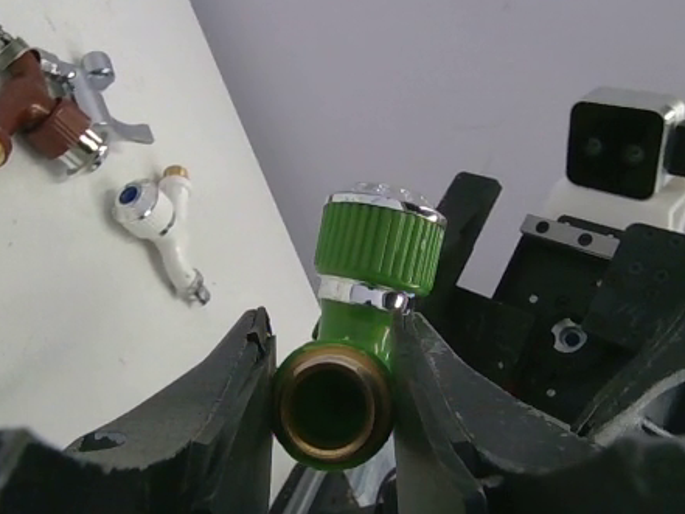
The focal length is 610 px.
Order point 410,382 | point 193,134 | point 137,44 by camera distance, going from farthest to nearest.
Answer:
1. point 193,134
2. point 137,44
3. point 410,382

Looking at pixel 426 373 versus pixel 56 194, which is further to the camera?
pixel 56 194

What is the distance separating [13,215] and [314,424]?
0.29 meters

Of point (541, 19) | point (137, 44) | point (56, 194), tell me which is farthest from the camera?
point (541, 19)

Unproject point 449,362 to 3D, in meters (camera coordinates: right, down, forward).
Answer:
(0.019, 0.018, 0.106)

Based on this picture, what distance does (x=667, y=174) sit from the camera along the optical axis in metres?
0.26

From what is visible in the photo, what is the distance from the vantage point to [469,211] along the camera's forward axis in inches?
10.58

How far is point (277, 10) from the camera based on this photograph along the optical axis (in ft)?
2.44

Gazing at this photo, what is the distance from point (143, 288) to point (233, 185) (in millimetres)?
234

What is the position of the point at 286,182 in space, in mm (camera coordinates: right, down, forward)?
(-72, -96, 788)

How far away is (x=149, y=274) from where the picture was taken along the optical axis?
0.45m

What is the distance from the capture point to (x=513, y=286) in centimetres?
27.7

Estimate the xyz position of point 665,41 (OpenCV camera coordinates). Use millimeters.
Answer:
(351, -234, 654)

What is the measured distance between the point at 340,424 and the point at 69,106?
0.32 metres

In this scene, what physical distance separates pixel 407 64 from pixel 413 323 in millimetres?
646

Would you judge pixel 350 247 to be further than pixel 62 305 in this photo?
No

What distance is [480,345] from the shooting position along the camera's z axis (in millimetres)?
261

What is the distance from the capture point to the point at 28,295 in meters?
0.34

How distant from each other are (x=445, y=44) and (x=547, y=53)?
116 millimetres

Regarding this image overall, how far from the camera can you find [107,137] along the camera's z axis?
43.6cm

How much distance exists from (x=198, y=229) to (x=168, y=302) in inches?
4.00

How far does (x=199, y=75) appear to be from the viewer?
2.191ft
